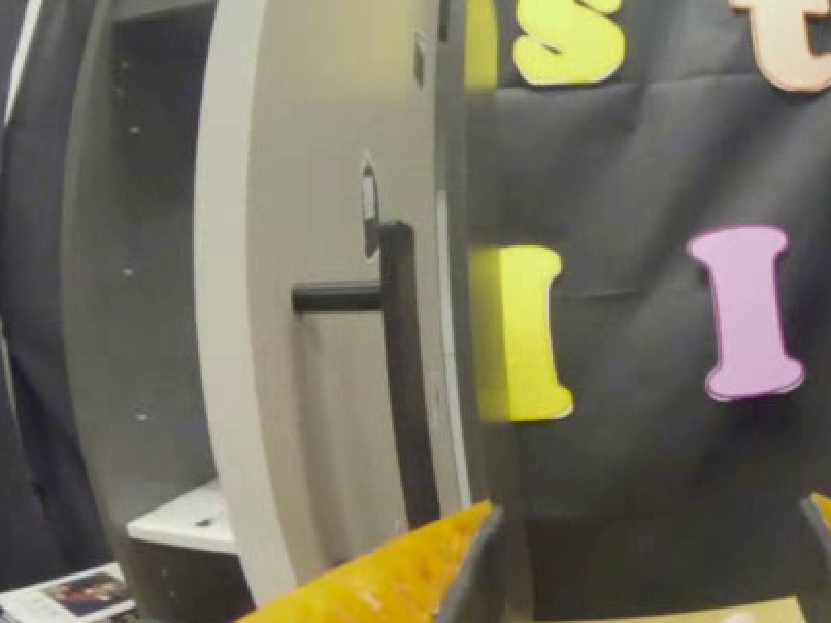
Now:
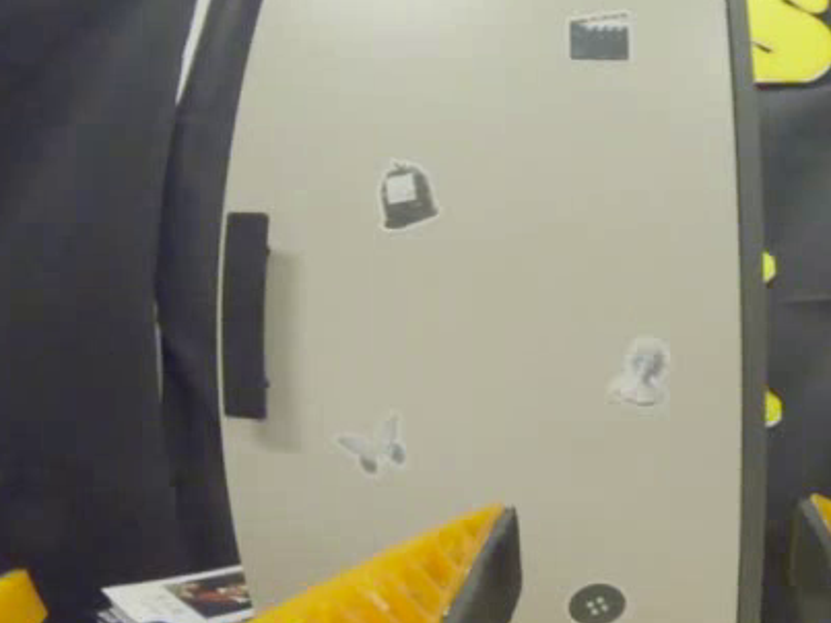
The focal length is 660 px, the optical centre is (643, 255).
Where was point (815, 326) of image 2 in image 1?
[601, 321]
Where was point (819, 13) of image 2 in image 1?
[610, 12]
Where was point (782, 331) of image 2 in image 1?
[570, 325]
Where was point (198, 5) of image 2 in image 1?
[27, 19]
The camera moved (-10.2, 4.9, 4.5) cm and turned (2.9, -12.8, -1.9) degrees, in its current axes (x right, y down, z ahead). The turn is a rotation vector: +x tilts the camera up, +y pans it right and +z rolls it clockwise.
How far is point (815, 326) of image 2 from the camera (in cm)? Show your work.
In image 1: (601, 321)
Lens distortion: too large to triangulate
Depth ≈ 94.6 cm
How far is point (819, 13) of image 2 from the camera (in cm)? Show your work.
In image 1: (610, 12)
Lens distortion: too large to triangulate
Depth ≈ 104.1 cm
